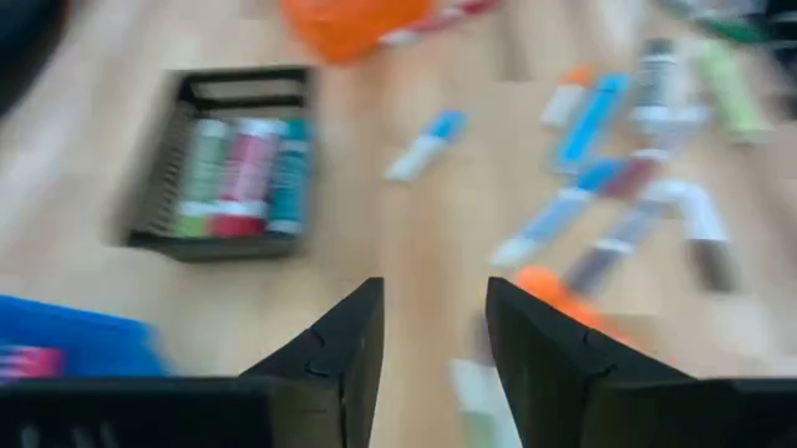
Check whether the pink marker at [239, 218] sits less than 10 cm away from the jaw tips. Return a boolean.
false
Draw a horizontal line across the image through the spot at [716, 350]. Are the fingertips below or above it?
above
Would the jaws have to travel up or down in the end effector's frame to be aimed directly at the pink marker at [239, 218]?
down
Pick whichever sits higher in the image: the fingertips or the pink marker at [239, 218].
the pink marker at [239, 218]
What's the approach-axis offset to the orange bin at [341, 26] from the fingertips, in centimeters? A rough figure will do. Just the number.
30
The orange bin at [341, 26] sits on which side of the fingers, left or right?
left
